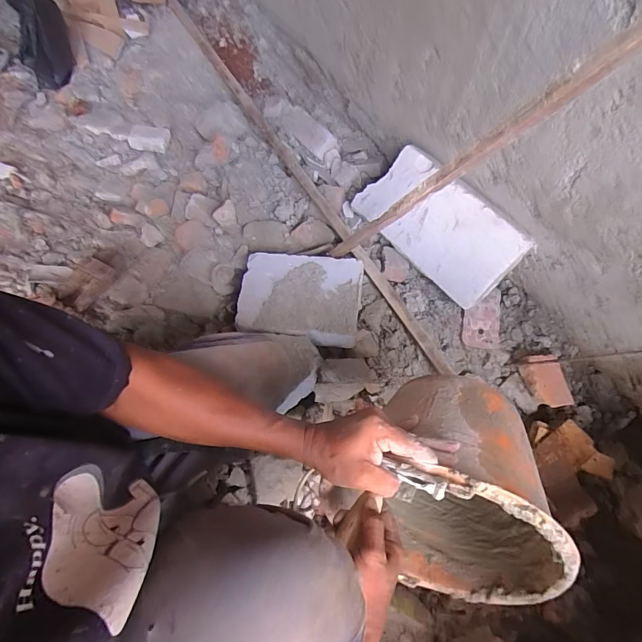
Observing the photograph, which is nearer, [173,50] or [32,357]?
[32,357]

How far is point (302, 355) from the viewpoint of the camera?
807 mm

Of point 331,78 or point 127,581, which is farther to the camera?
point 331,78

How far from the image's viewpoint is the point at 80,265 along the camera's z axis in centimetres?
87.5

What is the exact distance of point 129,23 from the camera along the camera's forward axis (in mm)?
1144

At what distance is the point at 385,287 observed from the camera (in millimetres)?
918

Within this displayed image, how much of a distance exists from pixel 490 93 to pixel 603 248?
1.131 ft

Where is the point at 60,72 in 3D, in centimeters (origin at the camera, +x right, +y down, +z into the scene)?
(-73.3, -69.9, 111.4)

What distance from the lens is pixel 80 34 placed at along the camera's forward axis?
44.90 inches

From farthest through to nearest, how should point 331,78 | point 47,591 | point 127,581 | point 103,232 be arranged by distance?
point 331,78, point 103,232, point 127,581, point 47,591

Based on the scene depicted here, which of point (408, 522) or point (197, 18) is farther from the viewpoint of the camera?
point (197, 18)

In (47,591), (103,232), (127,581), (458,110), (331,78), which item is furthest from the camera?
(331,78)

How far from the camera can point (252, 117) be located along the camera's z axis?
1.071 meters

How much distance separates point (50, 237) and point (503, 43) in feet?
3.347

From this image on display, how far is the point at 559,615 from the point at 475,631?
14.3cm

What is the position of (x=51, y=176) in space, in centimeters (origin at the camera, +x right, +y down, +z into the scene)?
(-67.4, -36.2, 99.2)

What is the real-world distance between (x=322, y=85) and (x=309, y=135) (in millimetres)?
142

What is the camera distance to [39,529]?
0.871 ft

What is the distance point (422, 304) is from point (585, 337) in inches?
13.31

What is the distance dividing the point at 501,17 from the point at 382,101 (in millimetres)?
368

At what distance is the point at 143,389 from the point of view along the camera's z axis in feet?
1.312

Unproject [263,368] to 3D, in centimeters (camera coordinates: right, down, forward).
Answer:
(-9.1, 7.4, 62.1)

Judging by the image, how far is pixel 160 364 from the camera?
0.410 metres
